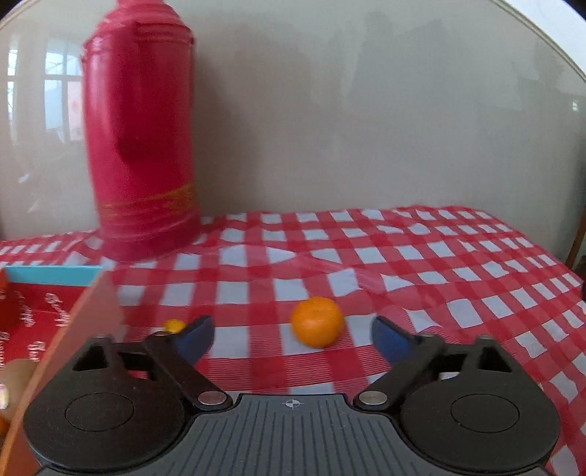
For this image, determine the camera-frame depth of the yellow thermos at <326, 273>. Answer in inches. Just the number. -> yellow thermos not found
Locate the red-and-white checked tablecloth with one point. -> <403, 264>
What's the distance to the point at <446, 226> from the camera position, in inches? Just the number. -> 16.3
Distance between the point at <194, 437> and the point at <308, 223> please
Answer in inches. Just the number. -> 14.5
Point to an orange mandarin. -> <317, 321>
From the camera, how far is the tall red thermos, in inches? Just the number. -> 9.3
